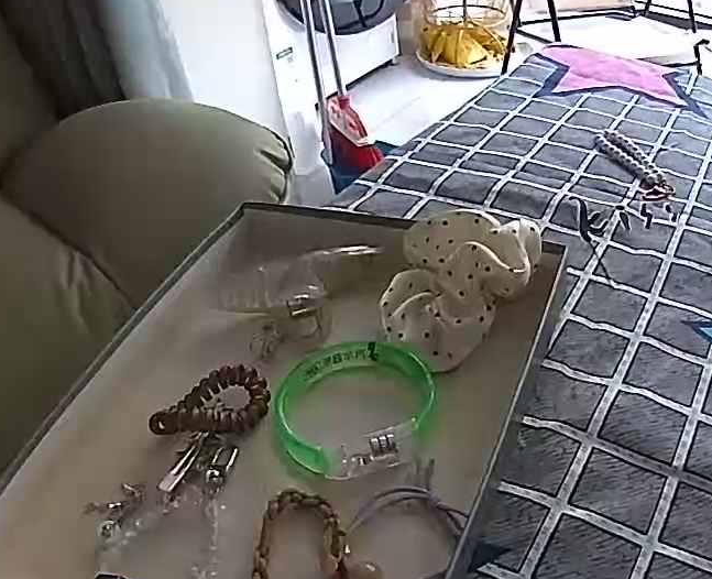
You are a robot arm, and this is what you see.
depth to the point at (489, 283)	0.32m
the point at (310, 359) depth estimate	0.33m
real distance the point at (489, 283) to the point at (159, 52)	0.84m
